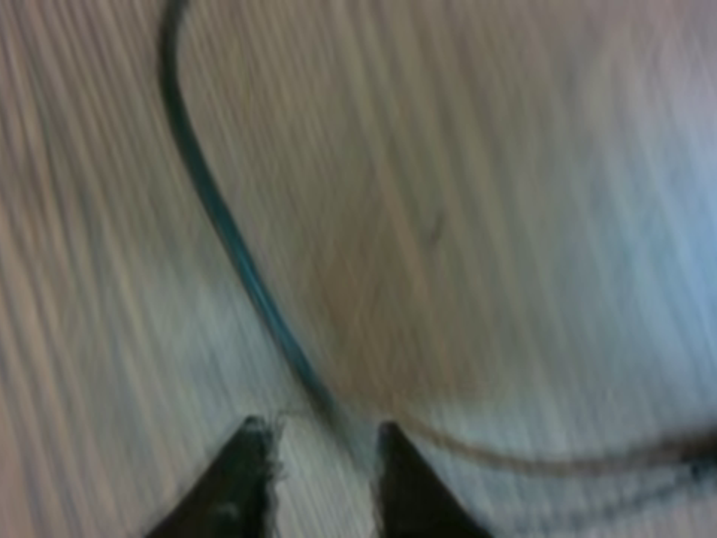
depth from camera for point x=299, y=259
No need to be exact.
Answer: approximately 6 inches
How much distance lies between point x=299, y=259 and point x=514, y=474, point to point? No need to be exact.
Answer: approximately 4 inches
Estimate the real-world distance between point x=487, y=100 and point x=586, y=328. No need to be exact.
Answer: approximately 3 inches
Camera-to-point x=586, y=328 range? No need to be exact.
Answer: approximately 6 inches
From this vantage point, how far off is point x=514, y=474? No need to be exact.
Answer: approximately 6 inches
